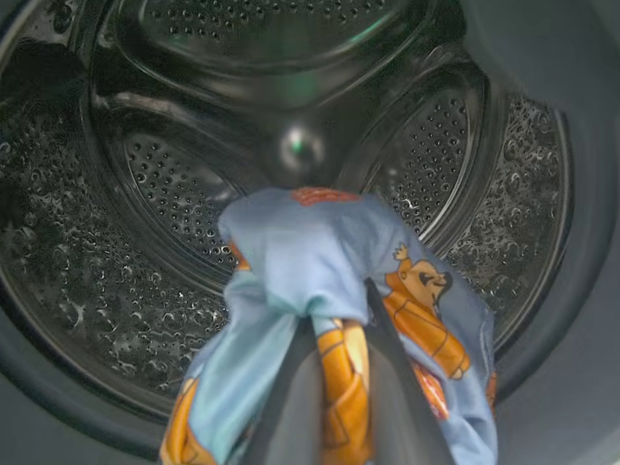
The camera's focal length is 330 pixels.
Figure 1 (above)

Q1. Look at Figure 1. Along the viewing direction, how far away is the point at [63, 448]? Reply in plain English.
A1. I'd say 15.7 centimetres.

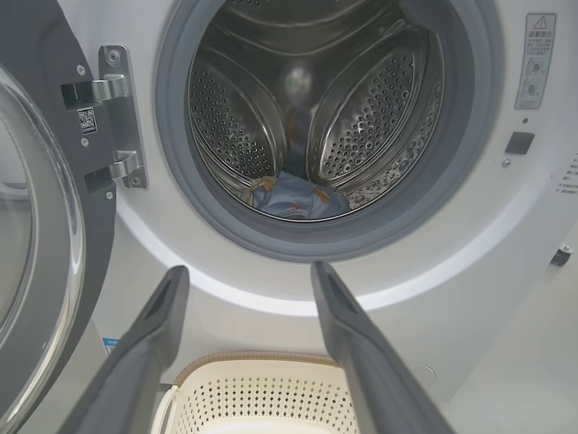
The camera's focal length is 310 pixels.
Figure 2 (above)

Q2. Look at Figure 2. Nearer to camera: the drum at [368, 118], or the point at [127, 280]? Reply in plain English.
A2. It's the point at [127, 280].

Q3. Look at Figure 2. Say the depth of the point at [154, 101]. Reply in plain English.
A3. The camera is 30.6 centimetres from the point at [154, 101].

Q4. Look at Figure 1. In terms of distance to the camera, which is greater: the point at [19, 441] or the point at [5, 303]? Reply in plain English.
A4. Probably the point at [5, 303].

